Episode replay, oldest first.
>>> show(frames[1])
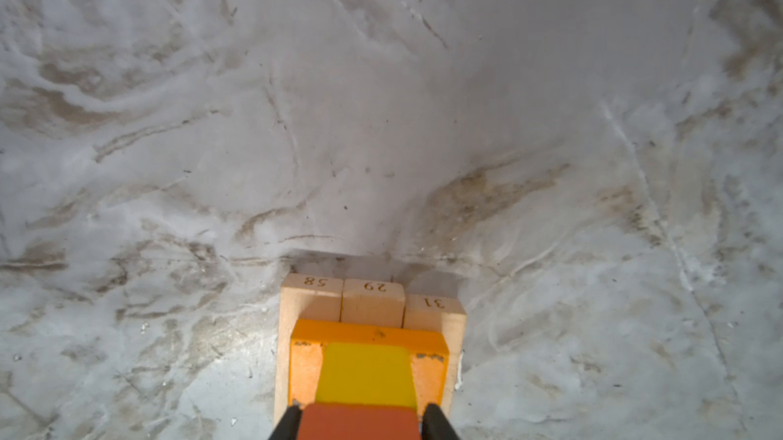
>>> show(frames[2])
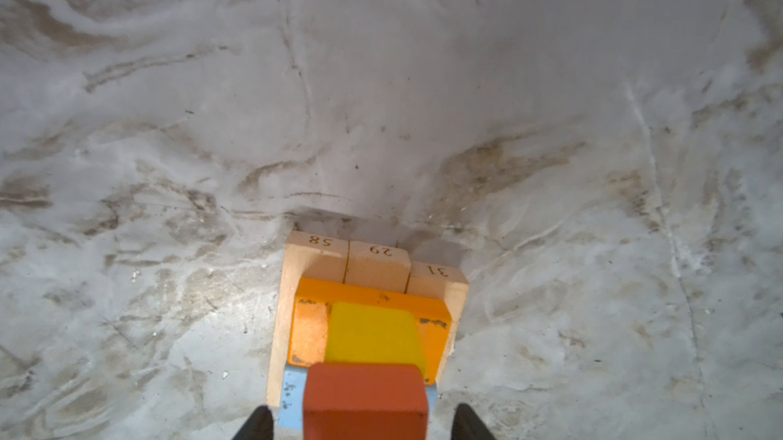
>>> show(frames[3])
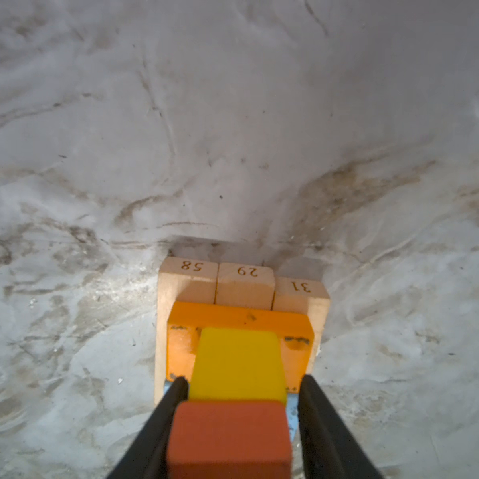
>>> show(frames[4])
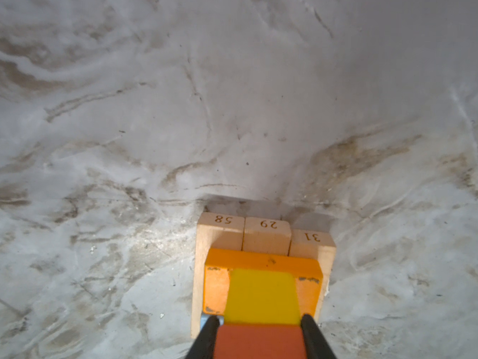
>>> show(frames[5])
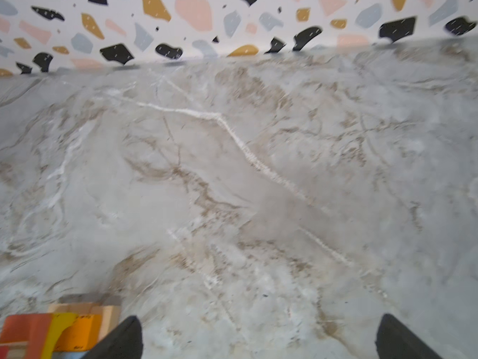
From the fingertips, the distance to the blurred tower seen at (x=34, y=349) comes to 20.6 cm.
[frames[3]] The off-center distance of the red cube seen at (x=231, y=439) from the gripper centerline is 0.2 cm to the left.
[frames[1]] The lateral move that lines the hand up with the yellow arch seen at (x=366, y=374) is 0.2 cm to the right.
